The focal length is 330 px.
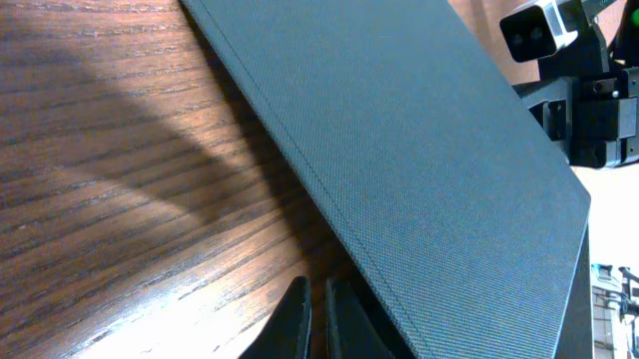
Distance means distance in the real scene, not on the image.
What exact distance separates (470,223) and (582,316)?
0.19m

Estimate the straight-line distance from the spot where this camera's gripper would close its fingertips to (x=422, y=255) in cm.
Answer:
3.5

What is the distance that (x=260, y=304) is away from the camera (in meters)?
0.13

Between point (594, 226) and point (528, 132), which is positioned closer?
point (528, 132)

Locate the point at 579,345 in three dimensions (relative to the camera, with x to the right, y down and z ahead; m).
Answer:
(0.189, 0.121, 0.235)

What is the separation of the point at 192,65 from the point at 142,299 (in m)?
0.08

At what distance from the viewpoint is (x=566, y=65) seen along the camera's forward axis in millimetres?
247

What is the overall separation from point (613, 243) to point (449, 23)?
0.89 metres

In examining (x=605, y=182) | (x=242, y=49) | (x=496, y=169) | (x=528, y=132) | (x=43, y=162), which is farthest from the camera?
(x=605, y=182)

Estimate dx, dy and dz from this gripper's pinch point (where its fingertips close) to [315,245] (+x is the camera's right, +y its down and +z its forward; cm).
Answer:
(-0.2, -0.4, 5.4)

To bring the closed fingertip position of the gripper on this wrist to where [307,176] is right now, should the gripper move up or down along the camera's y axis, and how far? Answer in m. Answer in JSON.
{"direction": "up", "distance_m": 0.035}

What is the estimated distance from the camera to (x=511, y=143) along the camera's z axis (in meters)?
0.17

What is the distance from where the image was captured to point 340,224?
9.1 centimetres

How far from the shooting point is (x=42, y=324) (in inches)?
3.20

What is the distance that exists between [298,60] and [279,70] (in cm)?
1.0

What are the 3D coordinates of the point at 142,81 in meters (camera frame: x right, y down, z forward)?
(-0.055, -0.030, 0.098)

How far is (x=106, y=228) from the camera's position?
0.299 feet

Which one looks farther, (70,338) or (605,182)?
(605,182)

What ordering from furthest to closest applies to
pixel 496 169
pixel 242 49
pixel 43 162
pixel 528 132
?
pixel 528 132 > pixel 496 169 > pixel 242 49 > pixel 43 162

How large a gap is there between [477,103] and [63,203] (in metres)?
0.18

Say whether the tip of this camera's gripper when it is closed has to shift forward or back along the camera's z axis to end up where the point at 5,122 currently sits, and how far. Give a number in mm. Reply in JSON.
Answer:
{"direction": "back", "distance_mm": 18}

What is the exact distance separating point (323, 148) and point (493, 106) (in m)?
0.13

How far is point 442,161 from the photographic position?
130 millimetres

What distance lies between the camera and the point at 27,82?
80 millimetres

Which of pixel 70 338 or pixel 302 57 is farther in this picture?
pixel 302 57

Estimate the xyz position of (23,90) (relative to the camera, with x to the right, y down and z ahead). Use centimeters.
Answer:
(-7.4, -2.2, 7.9)

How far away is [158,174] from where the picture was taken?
0.332 ft
